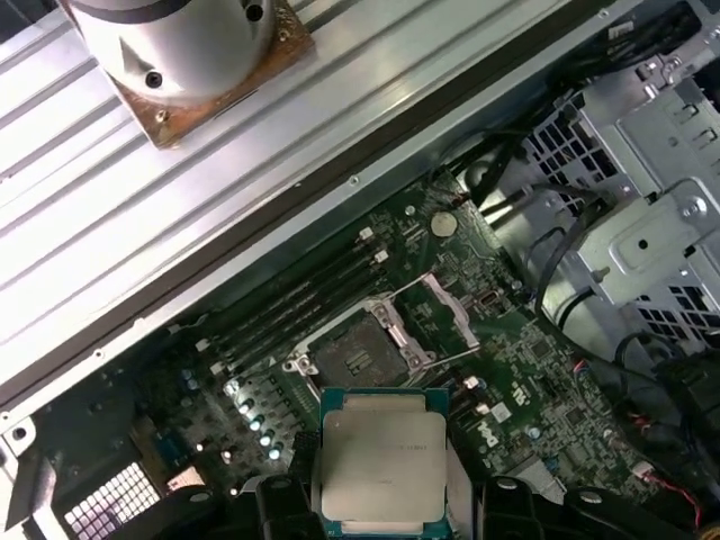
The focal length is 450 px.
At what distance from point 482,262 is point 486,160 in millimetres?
88

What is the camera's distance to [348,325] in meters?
0.344

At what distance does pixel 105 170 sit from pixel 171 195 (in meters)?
0.061

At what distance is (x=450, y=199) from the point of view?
0.346 metres

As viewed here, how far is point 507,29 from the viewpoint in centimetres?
37.4

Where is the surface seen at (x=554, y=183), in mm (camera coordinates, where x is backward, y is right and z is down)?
(-348, 154, -71)

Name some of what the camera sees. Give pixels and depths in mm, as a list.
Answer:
- socket (358, 350): 343 mm
- cpu (381, 462): 151 mm

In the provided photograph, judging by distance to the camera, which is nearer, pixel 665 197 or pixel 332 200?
pixel 332 200

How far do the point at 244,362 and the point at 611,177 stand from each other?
287 millimetres

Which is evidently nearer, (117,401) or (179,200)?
(117,401)

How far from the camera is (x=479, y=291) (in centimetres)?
34.6

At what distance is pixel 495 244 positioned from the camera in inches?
13.70

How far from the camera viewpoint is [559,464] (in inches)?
13.48

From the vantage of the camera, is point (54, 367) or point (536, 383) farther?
point (536, 383)

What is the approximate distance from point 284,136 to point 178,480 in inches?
10.85

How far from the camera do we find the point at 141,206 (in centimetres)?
37.2

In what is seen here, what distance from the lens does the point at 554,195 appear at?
1.169ft

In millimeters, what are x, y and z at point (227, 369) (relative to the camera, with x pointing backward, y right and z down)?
(-339, -99, 72)
